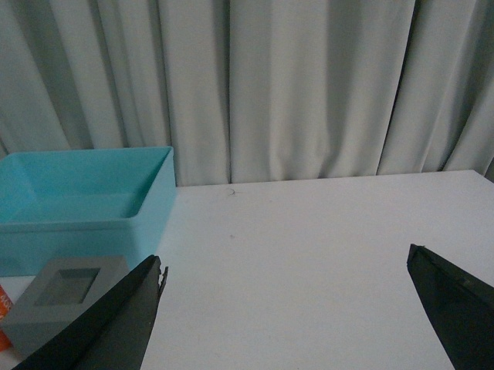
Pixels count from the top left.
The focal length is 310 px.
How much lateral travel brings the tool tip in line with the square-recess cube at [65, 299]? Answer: 20.8cm to the left
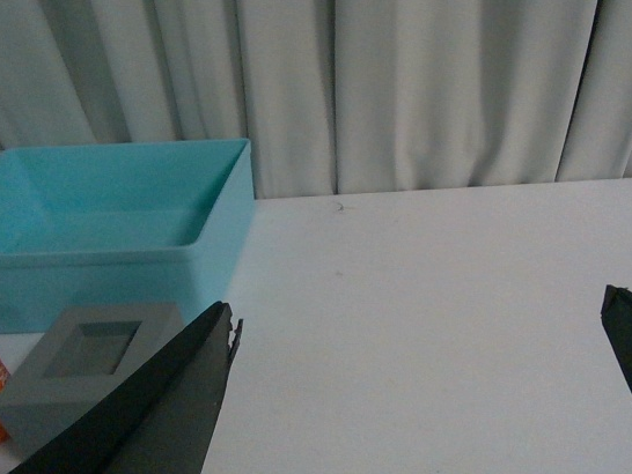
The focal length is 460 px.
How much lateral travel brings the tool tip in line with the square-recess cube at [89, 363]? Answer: 20.9cm to the left
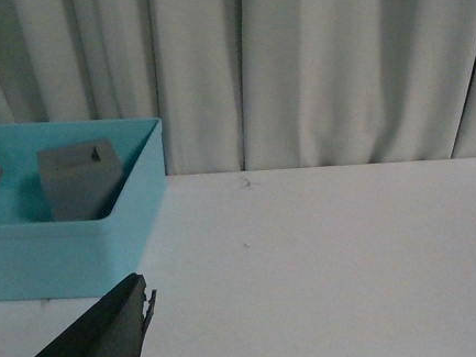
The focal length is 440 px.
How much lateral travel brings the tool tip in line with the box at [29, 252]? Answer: 23.6cm to the left
